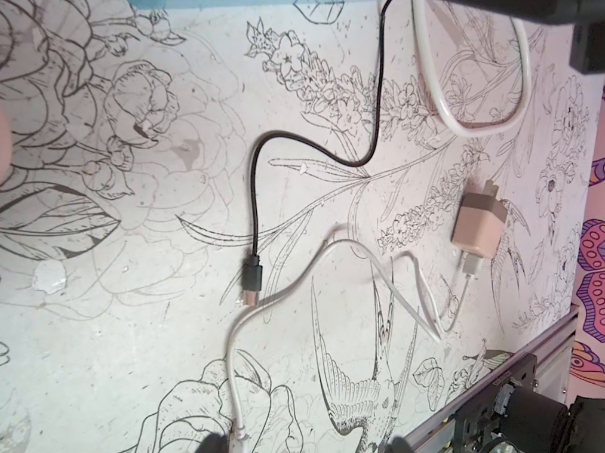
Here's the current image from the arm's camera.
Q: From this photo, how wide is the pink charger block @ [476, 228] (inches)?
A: About 1.6 inches across.
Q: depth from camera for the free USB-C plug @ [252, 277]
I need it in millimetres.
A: About 205 millimetres from the camera.
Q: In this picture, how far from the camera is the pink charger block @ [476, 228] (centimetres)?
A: I'd say 33.5 centimetres.
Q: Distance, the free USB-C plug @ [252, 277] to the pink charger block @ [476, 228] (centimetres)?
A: That's roughly 21.5 centimetres.
